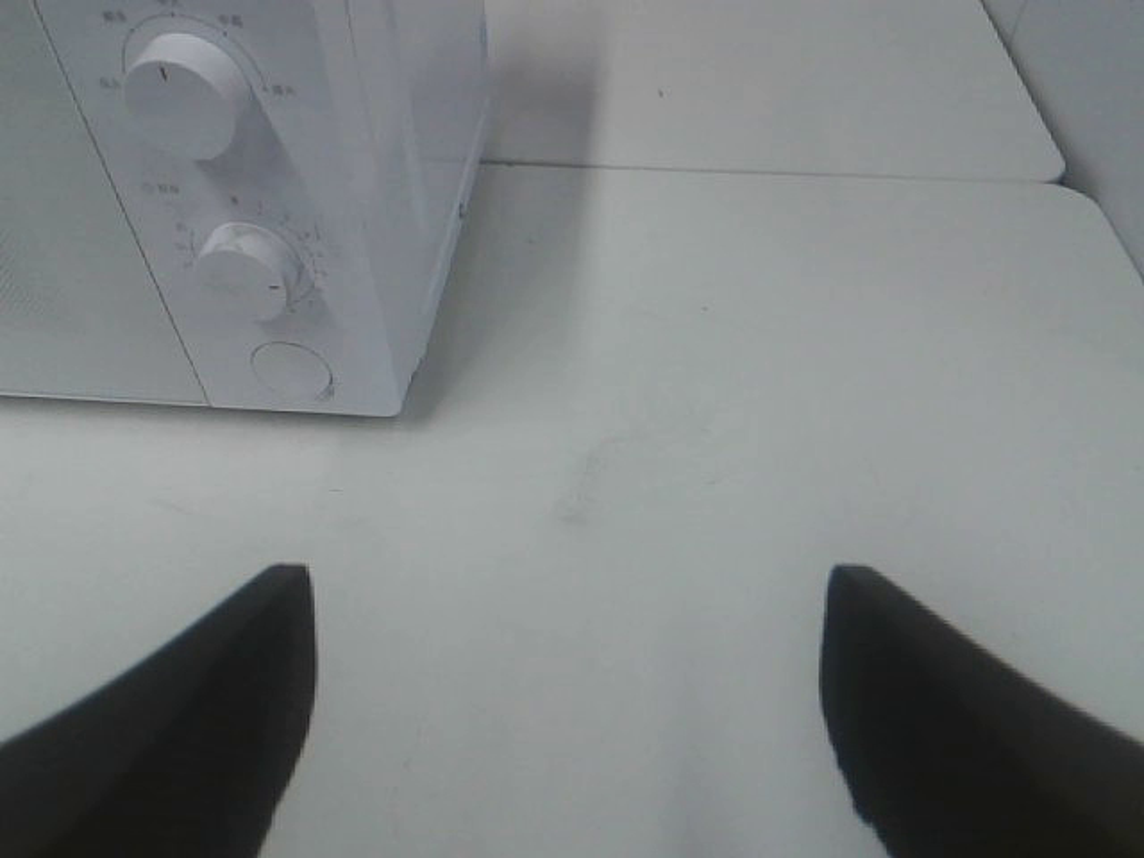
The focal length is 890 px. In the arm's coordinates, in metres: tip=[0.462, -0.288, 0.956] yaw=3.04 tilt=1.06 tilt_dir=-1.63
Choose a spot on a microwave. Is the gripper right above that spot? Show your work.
Microwave: at (236, 177)
Going straight down, the gripper lands: below the picture
Gap right in the picture ≈ -0.127 m
Gap up in the picture ≈ 0.222 m
Picture right, in the arm's axes = (cos(yaw), sin(yaw)) = (cos(3.04), sin(3.04)) = (-0.995, 0.101)
Picture up, in the arm's axes = (-sin(yaw), cos(yaw)) = (-0.101, -0.995)
Move = gap right · picture right + gap up · picture up = -0.127 · (-0.995, 0.101) + 0.222 · (-0.101, -0.995) = (0.104, -0.234) m
Target = tip + move = (0.462, -0.288) + (0.104, -0.234) = (0.566, -0.522) m
Distance to move = √(0.104² + (-0.234)²) = 0.256 m
Lined up (within 0.02 m)? 0.256 ≥ 0.02, so no
